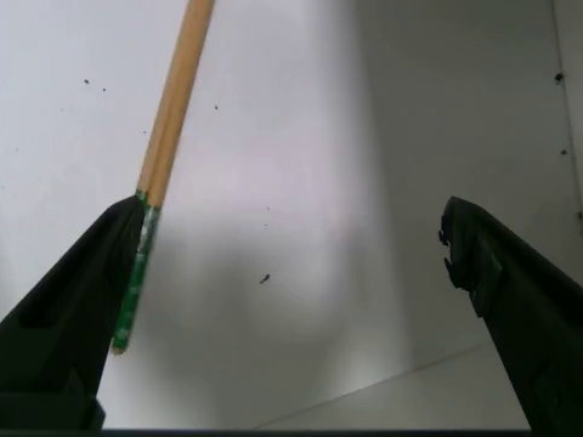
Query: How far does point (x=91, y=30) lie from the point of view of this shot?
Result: 7.6 in
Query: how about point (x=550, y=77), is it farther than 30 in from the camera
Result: Nope
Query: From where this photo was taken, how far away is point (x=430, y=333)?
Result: 10.2 in
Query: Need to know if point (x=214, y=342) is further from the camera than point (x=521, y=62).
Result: Nope
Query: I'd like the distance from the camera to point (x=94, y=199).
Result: 7.6 in
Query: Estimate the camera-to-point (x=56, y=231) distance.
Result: 7.4 in
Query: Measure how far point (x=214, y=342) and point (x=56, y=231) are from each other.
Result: 3.9 in
